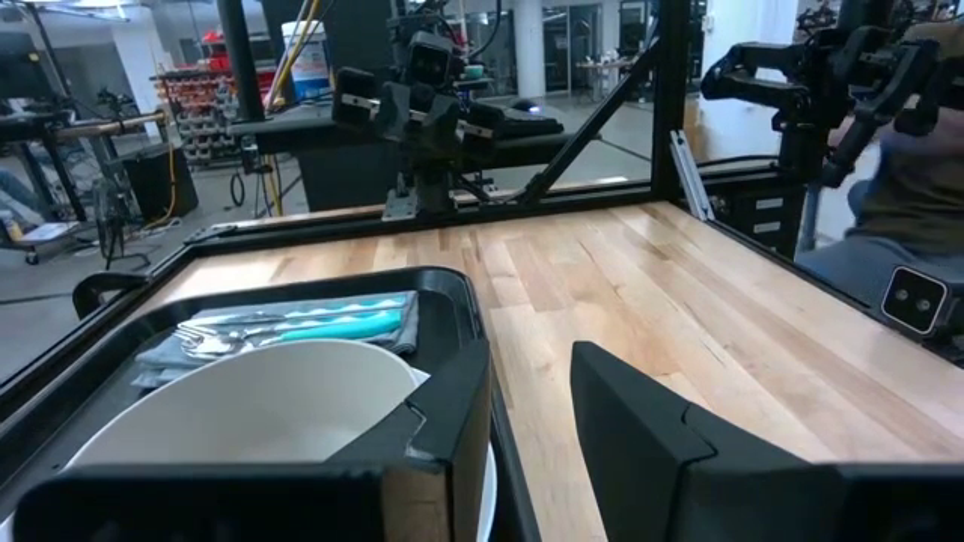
Ignoring left-right and up-down, how far ahead of the fingers along the approach axis is the cloth located at x=166, y=362?
A. 169 millimetres
B. 732 millimetres
C. 449 millimetres
D. 276 millimetres
D. 276 millimetres
how to center the jaws on the cloth located at x=166, y=362? left or right, up or down, how much
A. left by 292 millimetres; up by 160 millimetres
B. left by 292 millimetres; down by 160 millimetres
C. right by 292 millimetres; down by 160 millimetres
D. right by 292 millimetres; up by 160 millimetres
B. left by 292 millimetres; down by 160 millimetres
